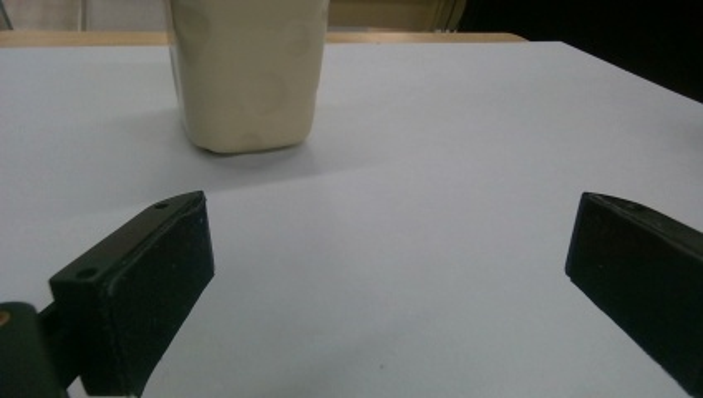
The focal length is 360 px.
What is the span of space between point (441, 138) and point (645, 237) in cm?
24.0

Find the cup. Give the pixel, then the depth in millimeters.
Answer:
(247, 73), 196 millimeters

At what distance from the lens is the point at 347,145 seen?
0.886 feet

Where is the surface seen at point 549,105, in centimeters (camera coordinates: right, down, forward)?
(22.3, -10.6, 40.2)

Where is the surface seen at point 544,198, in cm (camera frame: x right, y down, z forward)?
(14.1, -0.1, 26.3)

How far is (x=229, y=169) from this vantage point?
0.741 feet

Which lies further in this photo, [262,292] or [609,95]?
[609,95]

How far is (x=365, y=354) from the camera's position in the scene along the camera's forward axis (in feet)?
0.496

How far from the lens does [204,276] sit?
8.7 centimetres

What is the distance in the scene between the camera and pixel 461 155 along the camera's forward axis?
0.945 feet

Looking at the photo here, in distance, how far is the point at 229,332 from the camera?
0.148m

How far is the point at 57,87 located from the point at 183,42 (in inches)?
6.07

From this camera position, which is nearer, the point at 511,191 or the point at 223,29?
the point at 223,29

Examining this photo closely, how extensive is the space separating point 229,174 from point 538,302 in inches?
7.48

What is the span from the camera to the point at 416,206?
23.1 centimetres

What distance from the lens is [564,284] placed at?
201 mm

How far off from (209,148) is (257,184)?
0.039 metres

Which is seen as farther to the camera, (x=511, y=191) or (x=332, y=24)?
(x=332, y=24)
